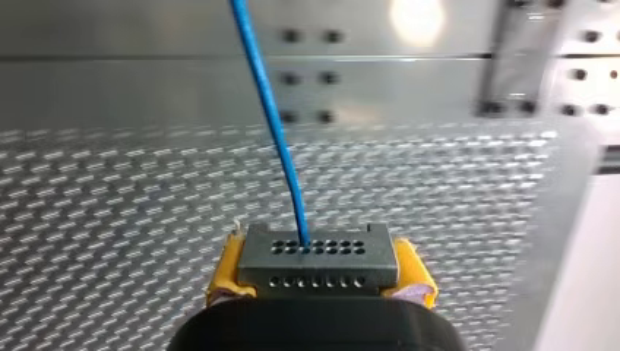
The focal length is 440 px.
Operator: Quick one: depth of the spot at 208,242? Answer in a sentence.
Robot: It's 38.6 cm away.
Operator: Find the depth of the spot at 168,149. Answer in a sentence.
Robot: The camera is 34.9 cm from the spot at 168,149.
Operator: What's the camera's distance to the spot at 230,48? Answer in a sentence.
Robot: I'd estimate 32.3 cm.
